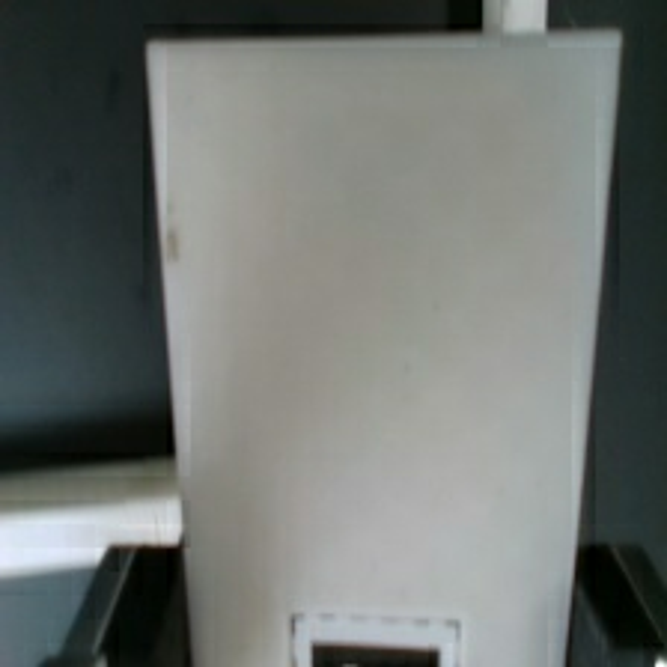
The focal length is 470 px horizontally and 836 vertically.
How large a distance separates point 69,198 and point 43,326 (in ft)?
0.15

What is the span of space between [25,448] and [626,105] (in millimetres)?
358

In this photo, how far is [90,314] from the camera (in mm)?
265

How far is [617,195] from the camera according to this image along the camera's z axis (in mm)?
266

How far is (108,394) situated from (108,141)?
0.269 ft

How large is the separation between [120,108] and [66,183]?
0.124 feet

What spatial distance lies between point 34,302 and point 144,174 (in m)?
0.08

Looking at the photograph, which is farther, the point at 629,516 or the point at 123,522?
the point at 629,516

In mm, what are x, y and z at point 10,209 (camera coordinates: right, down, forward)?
(-176, -36, 253)

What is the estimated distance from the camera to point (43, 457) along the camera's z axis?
0.28 meters

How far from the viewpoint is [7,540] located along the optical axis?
263 millimetres

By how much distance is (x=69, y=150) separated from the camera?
0.25m

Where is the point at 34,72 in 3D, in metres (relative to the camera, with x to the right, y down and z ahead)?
(-0.156, -0.074, 0.242)

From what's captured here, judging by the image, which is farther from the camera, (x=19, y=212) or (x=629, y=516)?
(x=629, y=516)

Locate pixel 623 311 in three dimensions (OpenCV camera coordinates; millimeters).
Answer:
(168, -6, 278)

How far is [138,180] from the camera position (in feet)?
0.83

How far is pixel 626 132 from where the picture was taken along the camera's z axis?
0.26m

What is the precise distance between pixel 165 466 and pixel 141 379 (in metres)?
0.03

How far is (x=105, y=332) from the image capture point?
0.878ft

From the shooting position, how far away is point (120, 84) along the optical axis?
9.63 inches

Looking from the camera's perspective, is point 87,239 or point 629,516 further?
point 629,516
